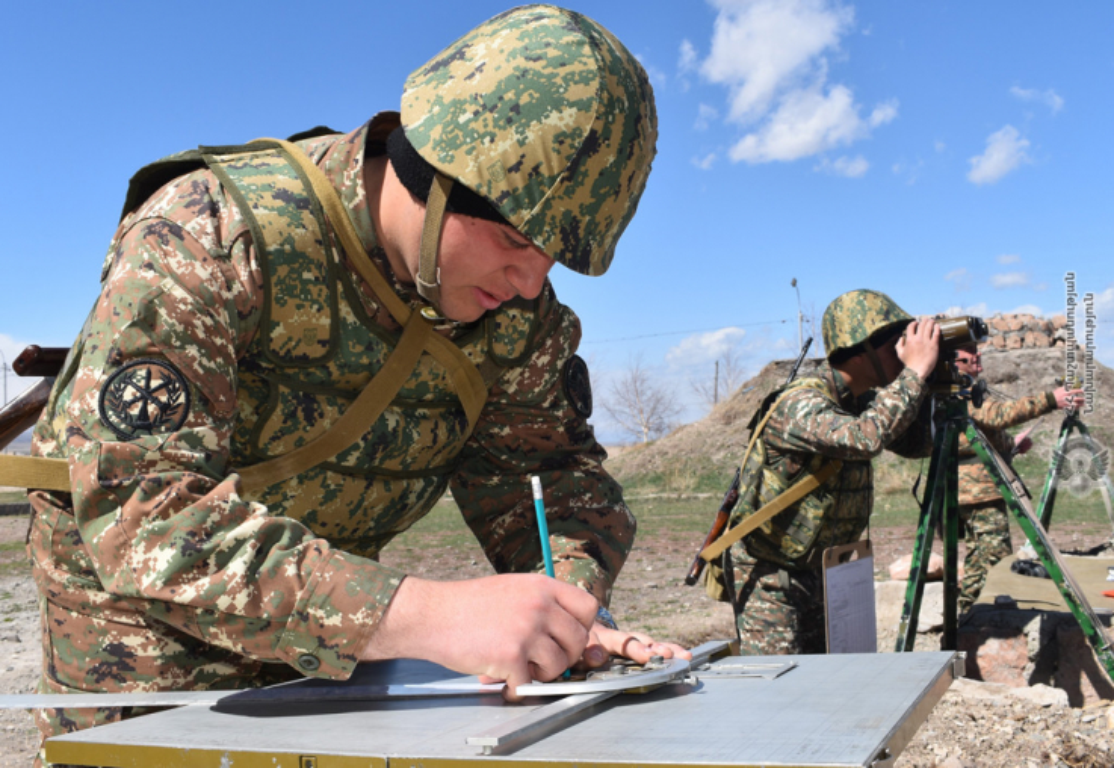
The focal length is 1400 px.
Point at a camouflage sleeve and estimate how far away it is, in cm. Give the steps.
Pixel: (186, 472)
Edges: (123, 227), (268, 658)
Size in the image = √((268 − 123)² + (658 − 227)²) = 455 px
Actual size ≈ 43.3 cm
Depth = focal length × actual size ÷ size in the image = 1400 × 43.3 ÷ 455 = 133.2 cm
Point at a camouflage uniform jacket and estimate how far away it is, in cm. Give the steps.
Pixel: (260, 408)
Edges: (34, 499), (587, 408)
Size in the image = √((587 − 34)² + (499 − 408)²) = 560 px
Actual size ≈ 59.1 cm
Depth = focal length × actual size ÷ size in the image = 1400 × 59.1 ÷ 560 = 147.8 cm
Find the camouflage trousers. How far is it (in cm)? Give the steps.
Pixel: (124, 665)
Edges: (43, 668), (287, 665)
Size in the image = √((287 − 43)² + (668 − 665)²) = 244 px
Actual size ≈ 26.2 cm
Depth = focal length × actual size ÷ size in the image = 1400 × 26.2 ÷ 244 = 150.3 cm
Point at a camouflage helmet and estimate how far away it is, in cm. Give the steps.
Pixel: (859, 319)
Edges: (823, 333), (897, 304)
Size in the image = √((897 − 823)² + (333 − 304)²) = 79 px
Actual size ≈ 21.2 cm
Depth = focal length × actual size ÷ size in the image = 1400 × 21.2 ÷ 79 = 375.7 cm
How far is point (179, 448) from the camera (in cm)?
135.0
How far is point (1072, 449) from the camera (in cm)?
510.5
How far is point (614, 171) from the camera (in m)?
1.612
